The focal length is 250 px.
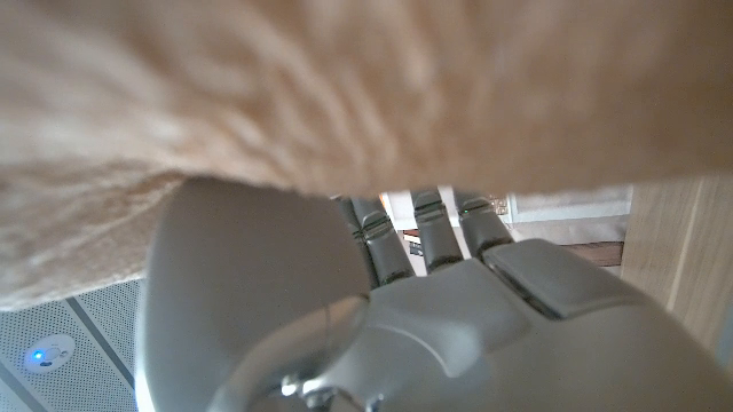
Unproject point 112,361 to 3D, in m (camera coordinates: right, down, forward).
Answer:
(-1.065, 0.588, 1.096)

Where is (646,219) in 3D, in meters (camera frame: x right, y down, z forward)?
(0.465, 0.010, 0.415)

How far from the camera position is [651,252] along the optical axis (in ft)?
1.308

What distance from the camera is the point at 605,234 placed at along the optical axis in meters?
0.509

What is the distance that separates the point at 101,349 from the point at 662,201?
1774 millimetres

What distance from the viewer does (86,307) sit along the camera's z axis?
1.063 meters

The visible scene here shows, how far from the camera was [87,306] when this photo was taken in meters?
1.068

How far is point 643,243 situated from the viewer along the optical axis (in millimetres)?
428

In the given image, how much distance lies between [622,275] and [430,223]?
63.6cm

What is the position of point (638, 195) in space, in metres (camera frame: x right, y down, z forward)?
(0.481, -0.027, 0.442)

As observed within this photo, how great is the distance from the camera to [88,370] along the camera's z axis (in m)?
0.990

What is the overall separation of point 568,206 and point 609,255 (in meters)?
0.124

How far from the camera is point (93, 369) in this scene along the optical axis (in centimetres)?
100.8

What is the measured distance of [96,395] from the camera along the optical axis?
3.237 feet

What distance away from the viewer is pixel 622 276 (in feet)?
1.681
